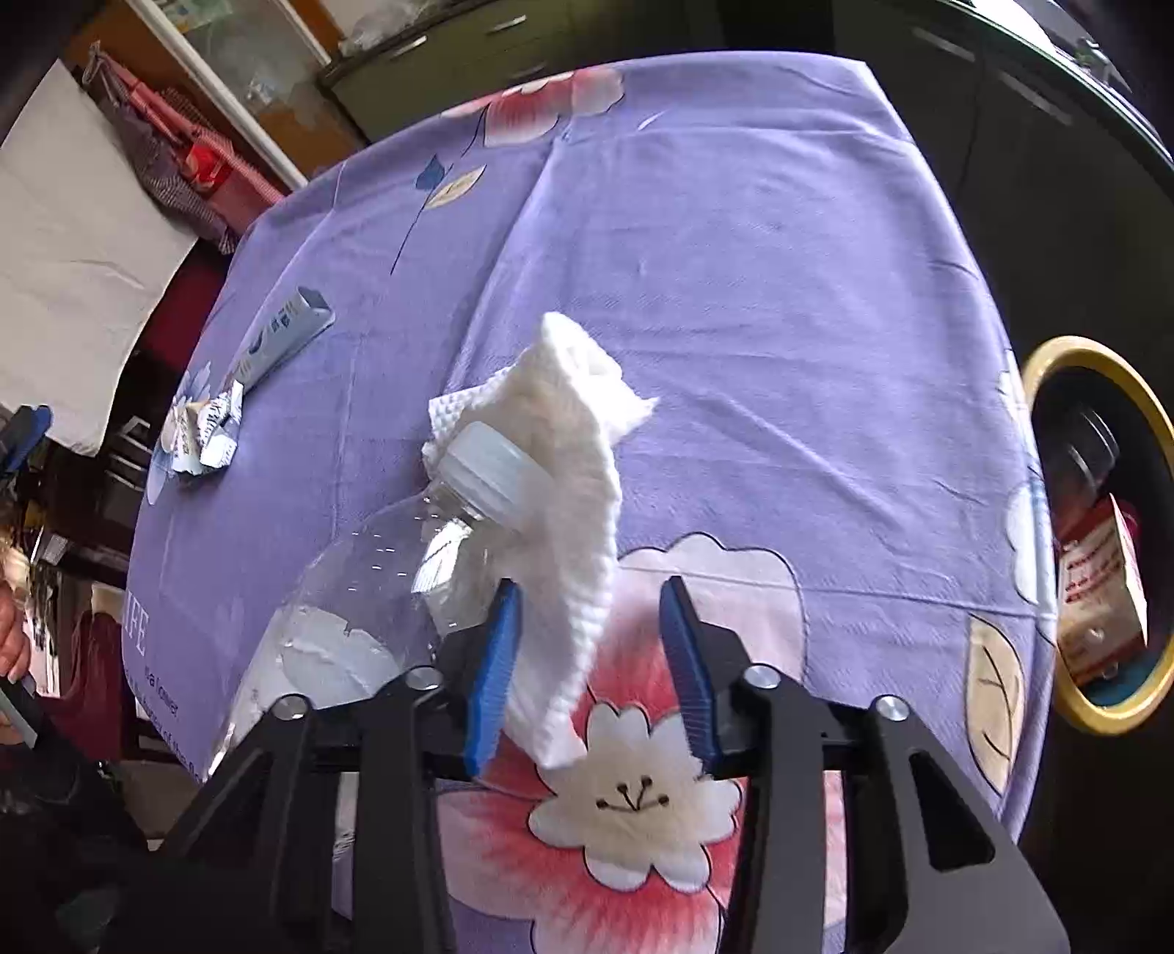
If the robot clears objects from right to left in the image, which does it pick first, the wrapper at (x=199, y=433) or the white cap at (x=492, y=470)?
The white cap
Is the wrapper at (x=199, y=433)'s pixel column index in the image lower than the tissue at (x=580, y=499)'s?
Yes
